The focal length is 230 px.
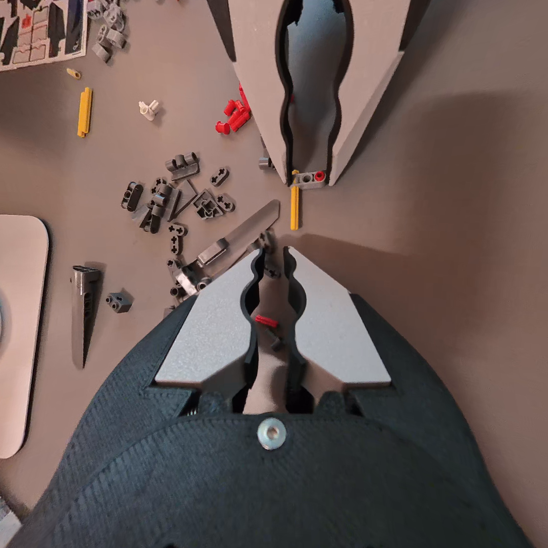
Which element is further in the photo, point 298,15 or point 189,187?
point 189,187

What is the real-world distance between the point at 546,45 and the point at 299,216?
0.154m

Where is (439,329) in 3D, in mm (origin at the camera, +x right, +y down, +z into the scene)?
(93, 31, 128)

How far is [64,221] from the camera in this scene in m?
0.211

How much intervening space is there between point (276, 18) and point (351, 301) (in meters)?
0.115

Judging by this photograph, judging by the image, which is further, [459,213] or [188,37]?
[188,37]

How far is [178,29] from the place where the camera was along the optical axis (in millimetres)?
186

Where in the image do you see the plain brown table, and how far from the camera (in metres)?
(444, 267), 0.129 metres

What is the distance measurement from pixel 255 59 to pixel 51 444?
324 millimetres

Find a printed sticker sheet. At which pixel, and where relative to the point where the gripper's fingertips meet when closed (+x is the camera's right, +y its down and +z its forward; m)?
(38,29), offset (-0.237, -0.230, 0.079)

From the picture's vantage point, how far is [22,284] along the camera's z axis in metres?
0.217

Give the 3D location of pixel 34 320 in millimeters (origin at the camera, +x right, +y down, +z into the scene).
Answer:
(-218, 42, 210)

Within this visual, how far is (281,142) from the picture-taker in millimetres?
123

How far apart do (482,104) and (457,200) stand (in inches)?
2.15

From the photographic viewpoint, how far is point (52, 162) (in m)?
0.219

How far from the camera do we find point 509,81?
0.410 ft

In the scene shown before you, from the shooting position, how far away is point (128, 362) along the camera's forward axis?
6.8 cm

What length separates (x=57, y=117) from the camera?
0.220m

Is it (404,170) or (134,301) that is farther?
(134,301)
